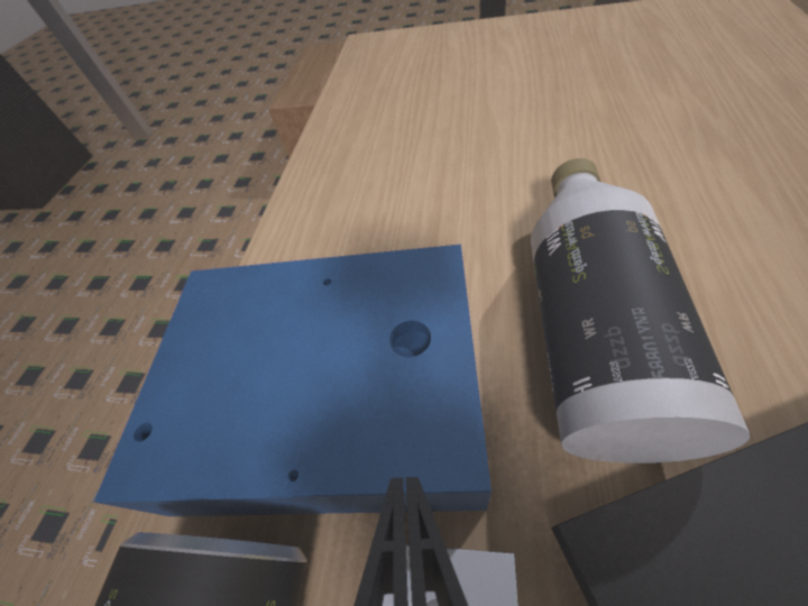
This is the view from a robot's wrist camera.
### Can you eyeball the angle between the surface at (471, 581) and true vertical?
90 deg

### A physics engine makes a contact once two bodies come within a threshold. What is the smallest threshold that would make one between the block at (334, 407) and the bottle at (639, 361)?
4 cm

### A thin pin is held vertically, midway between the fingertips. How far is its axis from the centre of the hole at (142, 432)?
14 cm

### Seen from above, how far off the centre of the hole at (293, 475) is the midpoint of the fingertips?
6 cm

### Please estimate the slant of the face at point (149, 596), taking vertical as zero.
89 deg

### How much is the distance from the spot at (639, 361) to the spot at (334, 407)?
13 cm

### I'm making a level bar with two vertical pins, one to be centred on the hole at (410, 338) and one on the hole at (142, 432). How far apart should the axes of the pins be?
14 cm

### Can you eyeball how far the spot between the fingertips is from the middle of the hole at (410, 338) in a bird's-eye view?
8 cm

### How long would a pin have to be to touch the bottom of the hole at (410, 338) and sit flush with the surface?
1 cm

